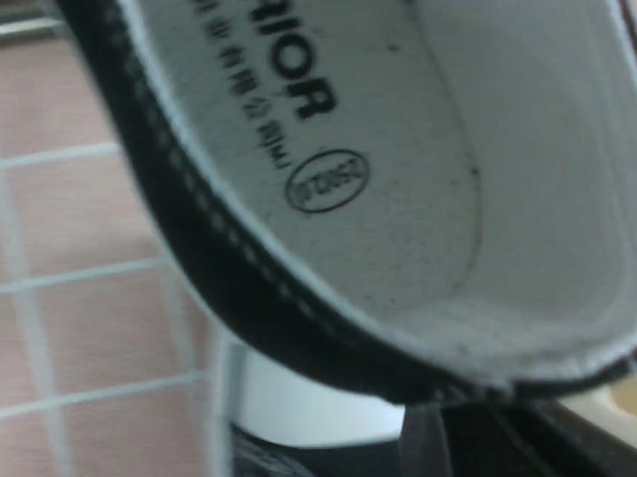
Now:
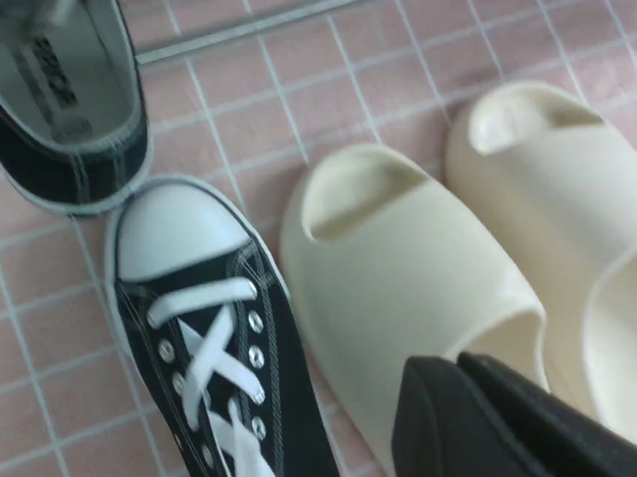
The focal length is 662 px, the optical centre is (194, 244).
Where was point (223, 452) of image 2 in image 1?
out of view
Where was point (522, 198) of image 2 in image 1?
out of view
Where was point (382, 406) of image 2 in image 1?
out of view
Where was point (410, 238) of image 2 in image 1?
out of view
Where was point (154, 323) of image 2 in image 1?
out of view
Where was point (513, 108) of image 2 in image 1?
out of view
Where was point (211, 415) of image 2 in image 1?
out of view
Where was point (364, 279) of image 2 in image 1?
out of view
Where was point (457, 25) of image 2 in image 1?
out of view
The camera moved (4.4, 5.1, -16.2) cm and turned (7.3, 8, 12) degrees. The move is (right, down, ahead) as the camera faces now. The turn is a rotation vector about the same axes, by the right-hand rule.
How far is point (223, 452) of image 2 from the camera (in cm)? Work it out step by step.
Match in image 1: out of view, so can't triangulate
Estimated depth ~ 29.2 cm
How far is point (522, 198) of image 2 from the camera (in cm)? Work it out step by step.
Match in image 1: out of view, so can't triangulate
Estimated depth ~ 36.4 cm
